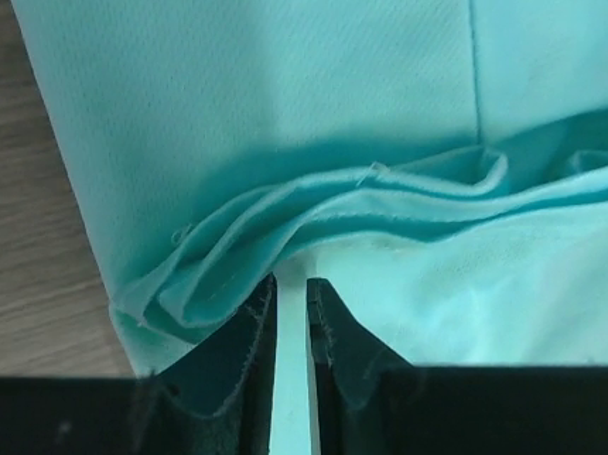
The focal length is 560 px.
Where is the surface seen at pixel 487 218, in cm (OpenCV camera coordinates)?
(5.4, -0.3, 16.4)

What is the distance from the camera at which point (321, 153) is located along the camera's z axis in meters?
0.142

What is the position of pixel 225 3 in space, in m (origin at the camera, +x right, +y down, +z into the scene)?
(-0.017, -0.047, 0.116)

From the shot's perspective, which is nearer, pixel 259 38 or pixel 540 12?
pixel 259 38

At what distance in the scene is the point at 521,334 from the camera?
0.205 metres

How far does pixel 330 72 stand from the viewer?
0.435ft

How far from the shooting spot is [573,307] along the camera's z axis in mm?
209

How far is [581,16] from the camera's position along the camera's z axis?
15.1cm

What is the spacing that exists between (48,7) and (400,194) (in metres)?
0.093

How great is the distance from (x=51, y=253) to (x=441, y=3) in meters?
0.111

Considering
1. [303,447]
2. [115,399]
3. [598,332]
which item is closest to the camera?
[115,399]

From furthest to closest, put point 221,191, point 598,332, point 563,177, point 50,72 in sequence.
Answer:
point 598,332 → point 563,177 → point 221,191 → point 50,72

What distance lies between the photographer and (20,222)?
0.407 feet

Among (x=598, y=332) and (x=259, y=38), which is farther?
(x=598, y=332)

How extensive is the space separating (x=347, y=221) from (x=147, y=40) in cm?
6.7

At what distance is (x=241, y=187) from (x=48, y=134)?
0.149 feet

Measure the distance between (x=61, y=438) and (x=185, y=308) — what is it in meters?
0.112

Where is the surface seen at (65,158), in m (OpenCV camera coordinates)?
(-0.052, -0.015, 0.121)

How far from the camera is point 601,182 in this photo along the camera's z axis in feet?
0.557

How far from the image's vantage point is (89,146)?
0.397 ft

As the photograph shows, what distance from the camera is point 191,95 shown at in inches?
4.86

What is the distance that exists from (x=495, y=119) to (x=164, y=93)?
92 millimetres

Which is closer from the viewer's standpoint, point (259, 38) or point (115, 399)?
point (115, 399)
